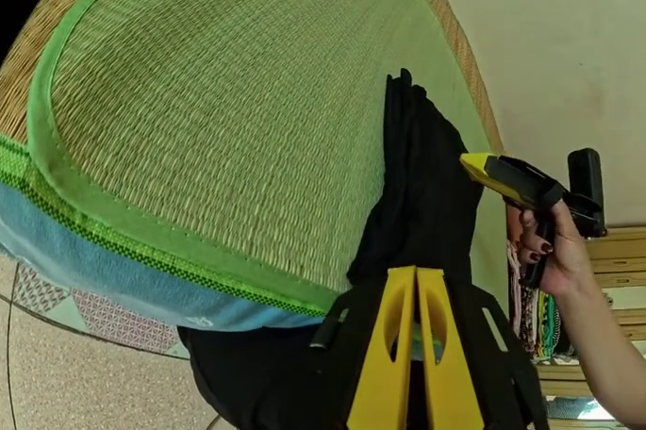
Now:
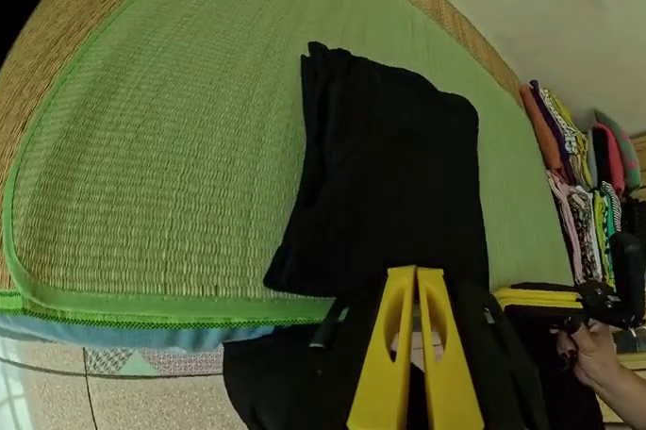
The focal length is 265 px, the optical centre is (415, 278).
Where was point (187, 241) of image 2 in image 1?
[282, 207]
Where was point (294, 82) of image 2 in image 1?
[380, 98]
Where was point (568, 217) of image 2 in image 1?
[516, 286]
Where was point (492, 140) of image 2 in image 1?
[481, 204]
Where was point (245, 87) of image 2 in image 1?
[350, 80]
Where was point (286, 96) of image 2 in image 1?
[375, 108]
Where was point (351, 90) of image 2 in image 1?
[421, 127]
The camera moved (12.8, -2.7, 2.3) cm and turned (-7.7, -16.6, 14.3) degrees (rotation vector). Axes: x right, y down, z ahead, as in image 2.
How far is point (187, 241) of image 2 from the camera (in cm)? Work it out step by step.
Same point in image 1: (282, 207)
Lens distortion: too large to triangulate
Depth by eye: about 16.5 cm
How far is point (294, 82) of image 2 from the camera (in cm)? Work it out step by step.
Same point in image 1: (380, 98)
Lens distortion: too large to triangulate
Depth by eye: about 25.6 cm
